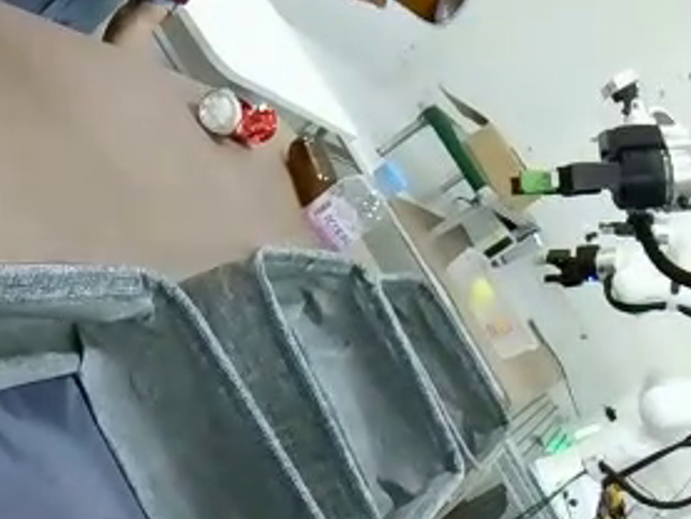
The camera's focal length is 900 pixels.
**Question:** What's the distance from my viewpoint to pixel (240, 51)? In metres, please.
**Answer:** 1.41 m

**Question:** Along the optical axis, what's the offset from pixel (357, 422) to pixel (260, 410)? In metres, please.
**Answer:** -0.26 m

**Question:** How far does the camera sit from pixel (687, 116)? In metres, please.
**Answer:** 3.40 m

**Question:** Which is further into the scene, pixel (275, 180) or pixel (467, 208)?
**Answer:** pixel (467, 208)

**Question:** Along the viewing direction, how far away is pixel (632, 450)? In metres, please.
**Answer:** 2.09 m

